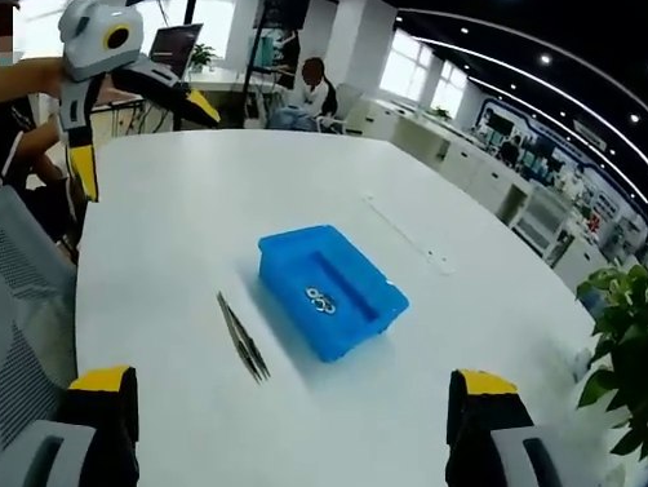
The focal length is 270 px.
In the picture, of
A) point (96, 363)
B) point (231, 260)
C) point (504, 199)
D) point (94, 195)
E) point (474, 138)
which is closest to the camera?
point (94, 195)

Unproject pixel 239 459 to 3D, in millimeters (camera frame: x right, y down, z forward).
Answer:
(-68, 187, 173)

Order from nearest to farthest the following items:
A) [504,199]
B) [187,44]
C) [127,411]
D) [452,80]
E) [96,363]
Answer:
[127,411], [96,363], [187,44], [504,199], [452,80]

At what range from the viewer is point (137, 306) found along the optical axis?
0.255 m

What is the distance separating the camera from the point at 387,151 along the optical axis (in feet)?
3.640

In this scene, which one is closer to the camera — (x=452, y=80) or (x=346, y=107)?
(x=346, y=107)

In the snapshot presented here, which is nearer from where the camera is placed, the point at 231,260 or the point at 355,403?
the point at 355,403

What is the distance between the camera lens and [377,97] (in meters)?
4.201

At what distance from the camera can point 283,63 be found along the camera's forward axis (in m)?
1.717

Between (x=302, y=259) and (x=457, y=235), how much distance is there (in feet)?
1.484

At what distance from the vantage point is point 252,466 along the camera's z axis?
0.171 m

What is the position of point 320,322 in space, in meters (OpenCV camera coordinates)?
(-0.002, 0.080, 0.269)

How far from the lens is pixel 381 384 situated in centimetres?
27.7

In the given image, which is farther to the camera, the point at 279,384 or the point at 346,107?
the point at 346,107

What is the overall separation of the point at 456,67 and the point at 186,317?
7.055 meters

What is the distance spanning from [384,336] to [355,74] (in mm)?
4365

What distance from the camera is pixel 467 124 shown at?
18.966 feet

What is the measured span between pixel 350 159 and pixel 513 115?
670.8 cm

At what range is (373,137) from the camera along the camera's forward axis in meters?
3.375

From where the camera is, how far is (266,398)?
23.0 centimetres

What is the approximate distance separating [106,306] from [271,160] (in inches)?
21.25

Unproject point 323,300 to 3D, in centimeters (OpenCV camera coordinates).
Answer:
(0.0, 7.3, 34.7)

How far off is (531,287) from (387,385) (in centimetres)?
56.9
